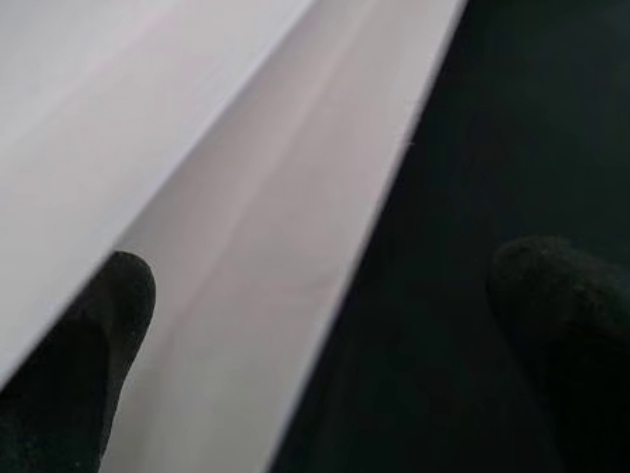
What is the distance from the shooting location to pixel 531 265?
0.307ft

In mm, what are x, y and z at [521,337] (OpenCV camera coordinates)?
(33, 16, 94)

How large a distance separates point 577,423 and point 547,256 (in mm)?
24

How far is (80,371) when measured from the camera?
74mm

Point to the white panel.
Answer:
[103,86]

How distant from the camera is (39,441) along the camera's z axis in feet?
0.21

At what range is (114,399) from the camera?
88 millimetres

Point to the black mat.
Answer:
[552, 112]

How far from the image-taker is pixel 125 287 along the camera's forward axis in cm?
9.0

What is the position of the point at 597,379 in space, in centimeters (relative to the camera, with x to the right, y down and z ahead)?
(3.6, 1.8, 7.6)

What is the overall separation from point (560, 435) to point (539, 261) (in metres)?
0.03

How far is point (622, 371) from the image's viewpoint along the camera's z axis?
0.07 m

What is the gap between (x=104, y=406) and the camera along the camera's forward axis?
8.1 cm

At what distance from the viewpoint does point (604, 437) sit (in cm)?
7.6
